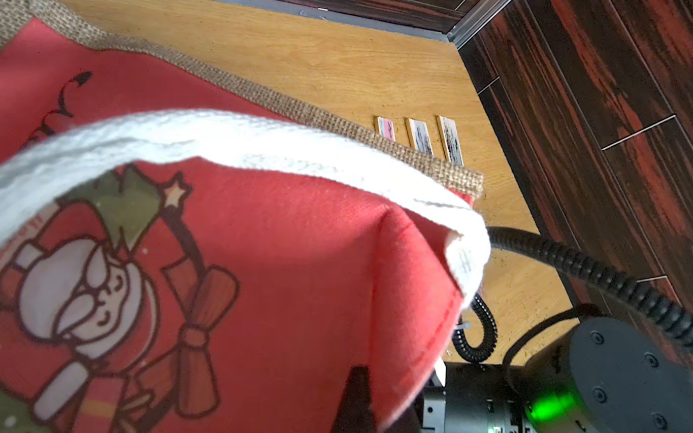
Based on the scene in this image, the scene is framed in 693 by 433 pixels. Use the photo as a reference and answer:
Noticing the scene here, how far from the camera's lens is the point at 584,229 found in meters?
0.628

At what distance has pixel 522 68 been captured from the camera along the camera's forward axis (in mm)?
649

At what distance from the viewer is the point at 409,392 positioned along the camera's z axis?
3.16 inches

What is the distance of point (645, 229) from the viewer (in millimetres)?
554

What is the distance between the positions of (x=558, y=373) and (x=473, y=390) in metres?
0.055

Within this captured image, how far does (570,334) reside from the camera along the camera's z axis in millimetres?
177

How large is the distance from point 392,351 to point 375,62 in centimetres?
54.3

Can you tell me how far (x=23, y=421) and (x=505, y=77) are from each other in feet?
2.578

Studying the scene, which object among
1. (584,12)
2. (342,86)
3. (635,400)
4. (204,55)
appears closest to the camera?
(635,400)

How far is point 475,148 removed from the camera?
63.4 centimetres

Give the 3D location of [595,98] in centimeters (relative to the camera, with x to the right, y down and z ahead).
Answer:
(44.3, -19.6, 56.4)

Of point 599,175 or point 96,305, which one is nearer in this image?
point 96,305

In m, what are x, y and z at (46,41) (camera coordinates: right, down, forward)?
(-0.169, -0.094, 0.199)

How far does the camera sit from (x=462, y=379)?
0.727 feet

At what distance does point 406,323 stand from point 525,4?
0.747m

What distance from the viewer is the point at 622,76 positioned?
529mm

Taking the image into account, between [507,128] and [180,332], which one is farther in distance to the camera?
[507,128]

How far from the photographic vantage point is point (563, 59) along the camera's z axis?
1.933 ft

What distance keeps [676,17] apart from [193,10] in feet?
2.248

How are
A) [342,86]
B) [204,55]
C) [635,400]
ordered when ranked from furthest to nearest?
[342,86] > [204,55] > [635,400]

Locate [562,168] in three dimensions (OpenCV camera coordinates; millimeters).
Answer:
(422, -89, 633)

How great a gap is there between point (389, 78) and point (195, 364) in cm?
52.4

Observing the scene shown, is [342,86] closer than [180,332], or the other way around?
[180,332]
